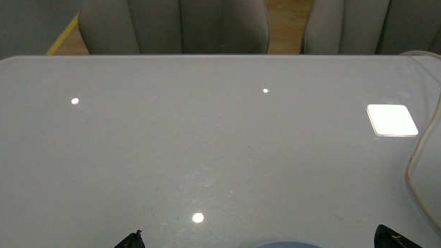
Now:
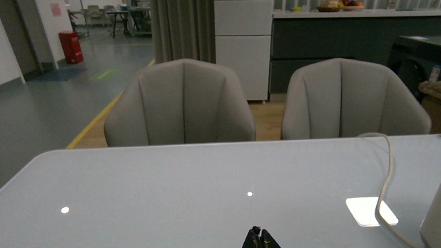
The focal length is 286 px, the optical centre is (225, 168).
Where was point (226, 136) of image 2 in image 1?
[232, 41]
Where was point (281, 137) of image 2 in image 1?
[301, 47]
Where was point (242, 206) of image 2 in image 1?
[238, 153]
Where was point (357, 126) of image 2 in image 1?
[405, 34]
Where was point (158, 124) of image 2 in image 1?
[148, 21]
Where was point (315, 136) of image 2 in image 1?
[346, 50]
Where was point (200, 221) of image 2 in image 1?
[184, 172]
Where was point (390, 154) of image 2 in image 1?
out of view
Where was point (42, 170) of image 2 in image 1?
[1, 85]
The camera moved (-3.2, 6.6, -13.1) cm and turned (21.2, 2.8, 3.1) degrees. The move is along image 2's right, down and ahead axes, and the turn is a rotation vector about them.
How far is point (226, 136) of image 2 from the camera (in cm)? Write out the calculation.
Match in image 1: (232, 41)
Lens distortion: small
Without the rotation = (232, 41) rotated by (-21.2, -2.8, -3.1) degrees = (214, 154)
Shift in y = 154 - 136 = 18 px
Pixels from centre = 154 - 168 = -14 px
Depth = (focal length * move down - pixels from centre * move ahead) / shift = (286 * 6.6 - (-14) * (-13.1)) / 18 = (1887.6 - 183.4) / 18 = 1704.2 / 18 = 94.7 cm
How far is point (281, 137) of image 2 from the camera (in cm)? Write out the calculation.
Match in image 1: (301, 47)
Lens distortion: small
Without the rotation = (301, 47) rotated by (-21.2, -2.8, -3.1) degrees = (277, 157)
Shift in y = 157 - 137 = 20 px
Pixels from centre = 157 - 168 = -11 px
Depth = (focal length * move down - pixels from centre * move ahead) / shift = (286 * 6.6 - (-11) * (-13.1)) / 20 = (1887.6 - 144.1) / 20 = 1743.5 / 20 = 87.2 cm
